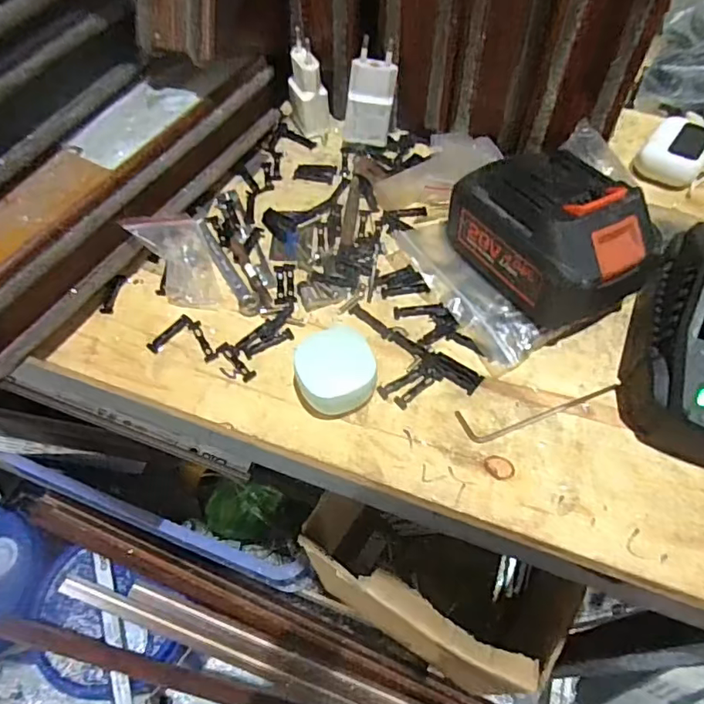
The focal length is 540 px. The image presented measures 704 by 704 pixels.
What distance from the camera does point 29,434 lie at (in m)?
0.827

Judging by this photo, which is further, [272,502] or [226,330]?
[272,502]

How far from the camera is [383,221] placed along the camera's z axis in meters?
0.394

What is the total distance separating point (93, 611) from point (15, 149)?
0.945 m

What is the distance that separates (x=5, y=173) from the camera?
31.6cm

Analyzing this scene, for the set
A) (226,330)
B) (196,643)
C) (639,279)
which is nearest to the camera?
(639,279)

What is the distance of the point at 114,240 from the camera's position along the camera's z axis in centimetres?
34.3

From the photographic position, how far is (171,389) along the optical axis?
32.4cm

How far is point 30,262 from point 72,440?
0.636 meters

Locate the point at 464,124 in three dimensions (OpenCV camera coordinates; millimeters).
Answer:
(88, -178, 421)

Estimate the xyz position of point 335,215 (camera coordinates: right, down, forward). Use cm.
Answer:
(-1.2, -10.0, 39.5)

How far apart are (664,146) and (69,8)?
0.403 metres

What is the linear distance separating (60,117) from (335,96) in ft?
0.671

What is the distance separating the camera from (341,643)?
1.089 meters

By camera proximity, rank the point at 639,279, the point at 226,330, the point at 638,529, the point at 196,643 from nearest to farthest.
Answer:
1. the point at 638,529
2. the point at 639,279
3. the point at 226,330
4. the point at 196,643

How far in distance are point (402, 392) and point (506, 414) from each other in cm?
6.0

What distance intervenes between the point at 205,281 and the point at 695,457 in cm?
31.2

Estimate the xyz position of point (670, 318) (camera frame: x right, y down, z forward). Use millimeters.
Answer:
(168, -18, 285)

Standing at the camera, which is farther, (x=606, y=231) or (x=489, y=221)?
(x=489, y=221)

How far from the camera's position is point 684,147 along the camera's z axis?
0.387 m

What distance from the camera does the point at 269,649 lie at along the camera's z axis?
1032mm

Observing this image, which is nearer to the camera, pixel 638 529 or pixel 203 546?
pixel 638 529

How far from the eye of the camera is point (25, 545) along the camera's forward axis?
1.076 metres
